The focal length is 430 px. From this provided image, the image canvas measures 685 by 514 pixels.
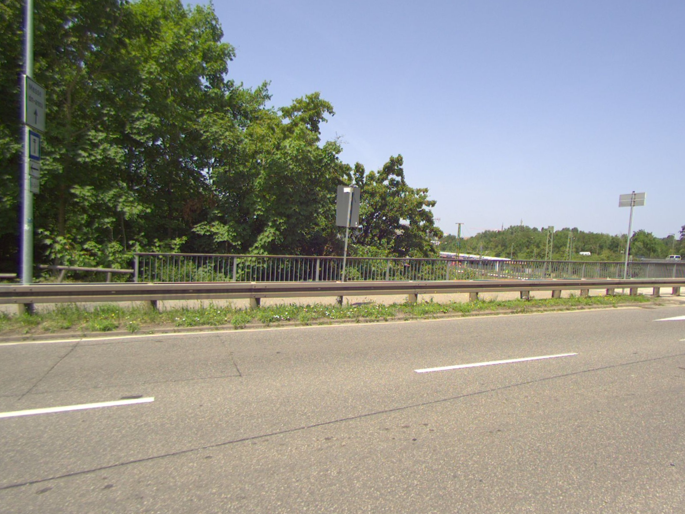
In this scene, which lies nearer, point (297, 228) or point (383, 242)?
point (297, 228)

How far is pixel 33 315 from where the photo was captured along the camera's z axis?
24.9 feet

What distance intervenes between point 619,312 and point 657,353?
502 centimetres

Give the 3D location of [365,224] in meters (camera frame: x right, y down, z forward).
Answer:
(0.97, -1.33, 18.23)

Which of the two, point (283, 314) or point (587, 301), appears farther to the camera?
point (587, 301)

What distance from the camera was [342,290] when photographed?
9.80 meters

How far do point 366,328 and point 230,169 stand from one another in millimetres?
8192

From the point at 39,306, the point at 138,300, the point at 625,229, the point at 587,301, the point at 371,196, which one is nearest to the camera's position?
the point at 39,306

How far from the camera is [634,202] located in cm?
1427

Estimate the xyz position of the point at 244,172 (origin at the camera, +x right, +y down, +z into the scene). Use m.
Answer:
(-2.95, -2.43, 13.15)

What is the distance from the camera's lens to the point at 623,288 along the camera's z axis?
14.6m

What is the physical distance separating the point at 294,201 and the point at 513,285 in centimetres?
670

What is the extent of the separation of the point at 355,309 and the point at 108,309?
4.84m

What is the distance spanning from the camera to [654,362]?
6096 millimetres

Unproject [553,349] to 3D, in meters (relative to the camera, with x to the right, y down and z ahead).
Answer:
(3.32, 1.40, 6.70)

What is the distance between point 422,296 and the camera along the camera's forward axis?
12.3m

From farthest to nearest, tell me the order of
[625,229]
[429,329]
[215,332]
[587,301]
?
1. [625,229]
2. [587,301]
3. [429,329]
4. [215,332]

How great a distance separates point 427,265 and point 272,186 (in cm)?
716

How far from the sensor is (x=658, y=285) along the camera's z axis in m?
17.9

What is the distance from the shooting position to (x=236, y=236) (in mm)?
12919

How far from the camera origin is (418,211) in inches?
687

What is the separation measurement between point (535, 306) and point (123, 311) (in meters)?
10.00

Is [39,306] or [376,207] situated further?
[376,207]
